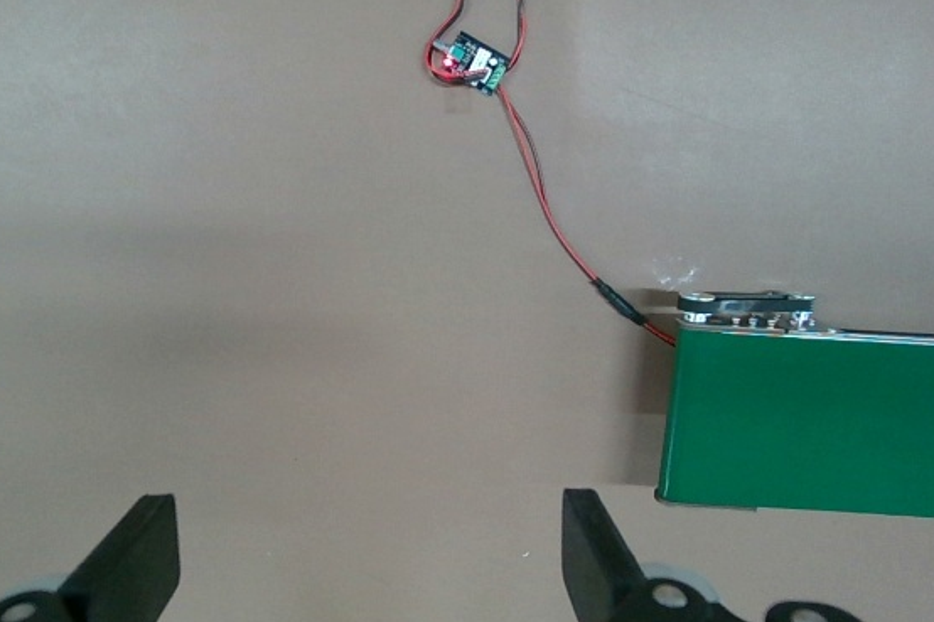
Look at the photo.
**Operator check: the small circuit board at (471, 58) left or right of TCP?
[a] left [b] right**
b

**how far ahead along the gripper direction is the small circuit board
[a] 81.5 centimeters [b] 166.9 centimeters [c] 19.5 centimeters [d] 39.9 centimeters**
d

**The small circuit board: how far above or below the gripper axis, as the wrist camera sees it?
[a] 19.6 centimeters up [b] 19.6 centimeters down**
a

